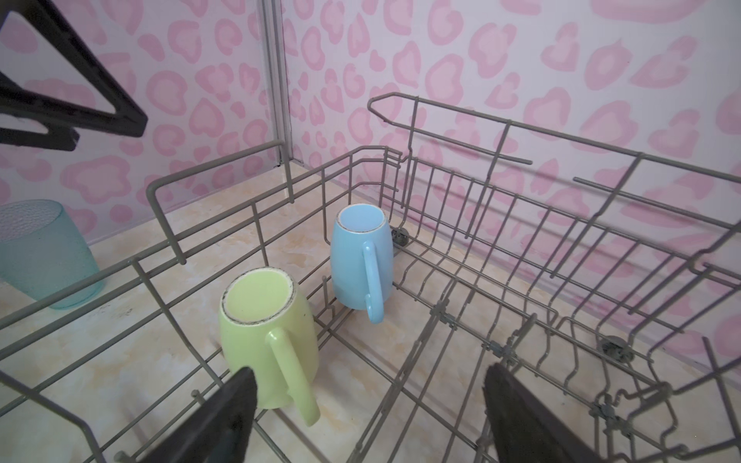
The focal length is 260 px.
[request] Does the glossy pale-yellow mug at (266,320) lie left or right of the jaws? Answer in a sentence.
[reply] Relative to my fingers, the glossy pale-yellow mug at (266,320) is on my left.
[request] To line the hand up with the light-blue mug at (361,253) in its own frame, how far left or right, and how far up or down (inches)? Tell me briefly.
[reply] It's 0.2 inches left and 2.2 inches down.
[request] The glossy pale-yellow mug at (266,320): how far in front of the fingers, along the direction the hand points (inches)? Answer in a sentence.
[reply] Looking down the gripper's axis, the fingertips are behind the glossy pale-yellow mug at (266,320) by 3.2 inches.
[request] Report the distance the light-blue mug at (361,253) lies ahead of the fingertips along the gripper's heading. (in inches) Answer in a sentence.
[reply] For the fingertips to be even with the light-blue mug at (361,253), the arm must advance 7.0 inches.
